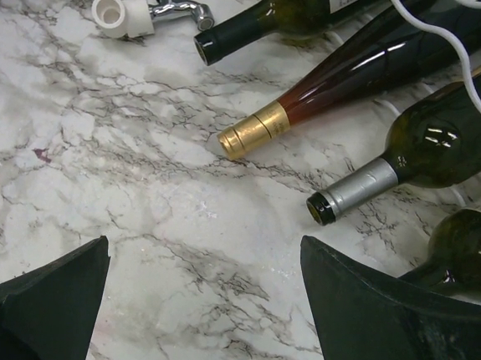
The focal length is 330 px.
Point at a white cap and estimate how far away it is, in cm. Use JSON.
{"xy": [119, 20], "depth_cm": 33.2}
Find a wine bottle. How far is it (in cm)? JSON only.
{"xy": [453, 261], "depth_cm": 23.9}
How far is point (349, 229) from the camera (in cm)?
30.7
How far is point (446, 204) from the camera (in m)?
0.301
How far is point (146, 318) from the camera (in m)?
0.312
